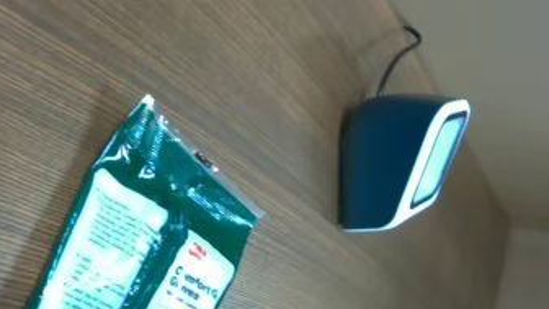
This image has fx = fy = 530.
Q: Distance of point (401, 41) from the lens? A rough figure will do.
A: Roughly 58 cm from the viewpoint.
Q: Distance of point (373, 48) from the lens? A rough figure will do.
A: Roughly 53 cm from the viewpoint.
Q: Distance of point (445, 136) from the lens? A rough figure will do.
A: Roughly 45 cm from the viewpoint.
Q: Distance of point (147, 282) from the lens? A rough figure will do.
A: Roughly 28 cm from the viewpoint.
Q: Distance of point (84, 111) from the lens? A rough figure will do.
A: Roughly 26 cm from the viewpoint.
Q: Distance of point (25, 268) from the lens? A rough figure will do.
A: Roughly 23 cm from the viewpoint.
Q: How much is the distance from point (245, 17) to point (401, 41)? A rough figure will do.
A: Close to 26 cm.
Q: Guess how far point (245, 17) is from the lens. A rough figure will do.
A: Point (245, 17) sits about 36 cm away.
